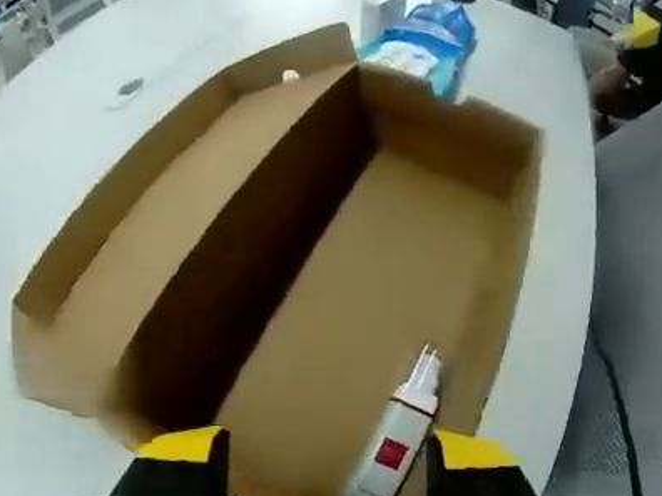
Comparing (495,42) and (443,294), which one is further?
(495,42)

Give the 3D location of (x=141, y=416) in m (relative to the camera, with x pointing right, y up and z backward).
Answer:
(-0.100, -0.087, -0.149)

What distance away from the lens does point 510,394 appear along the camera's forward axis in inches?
8.18

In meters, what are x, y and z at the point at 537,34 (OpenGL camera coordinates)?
(0.415, 0.442, -0.527)

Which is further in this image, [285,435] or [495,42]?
[495,42]

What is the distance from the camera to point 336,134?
25.9 centimetres

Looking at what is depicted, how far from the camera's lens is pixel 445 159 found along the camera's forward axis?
0.285m

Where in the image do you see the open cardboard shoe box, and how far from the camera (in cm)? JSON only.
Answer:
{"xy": [330, 304], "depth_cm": 24.1}

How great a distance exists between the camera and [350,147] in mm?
284

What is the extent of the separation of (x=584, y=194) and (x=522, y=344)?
19.9 centimetres

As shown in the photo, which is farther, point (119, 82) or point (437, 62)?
point (119, 82)

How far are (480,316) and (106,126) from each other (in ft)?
1.493

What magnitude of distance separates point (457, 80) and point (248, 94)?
0.842ft

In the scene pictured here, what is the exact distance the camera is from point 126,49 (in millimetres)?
480

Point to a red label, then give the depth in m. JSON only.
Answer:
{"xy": [393, 446], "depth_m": 0.168}

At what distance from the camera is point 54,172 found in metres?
0.326

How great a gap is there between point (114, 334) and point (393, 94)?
25.1 cm

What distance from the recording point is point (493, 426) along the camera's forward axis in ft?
0.648

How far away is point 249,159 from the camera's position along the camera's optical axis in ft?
0.664
